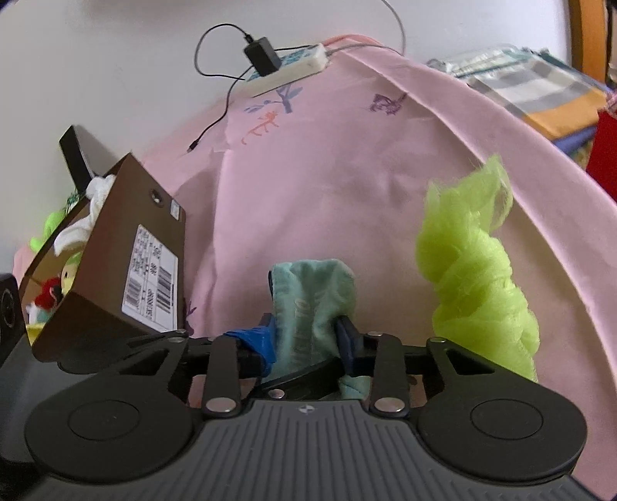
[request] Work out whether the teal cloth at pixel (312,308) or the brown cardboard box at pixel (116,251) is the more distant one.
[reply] The brown cardboard box is further.
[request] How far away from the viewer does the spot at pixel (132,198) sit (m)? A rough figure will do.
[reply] The spot at pixel (132,198) sits about 0.24 m away.
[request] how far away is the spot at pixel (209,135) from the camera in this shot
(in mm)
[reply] Depth: 468 mm.
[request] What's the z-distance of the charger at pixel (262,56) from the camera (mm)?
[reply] It's about 414 mm away.
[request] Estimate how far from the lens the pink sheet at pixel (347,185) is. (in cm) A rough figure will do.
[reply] I'd say 24 cm.
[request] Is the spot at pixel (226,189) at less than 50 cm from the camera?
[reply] Yes
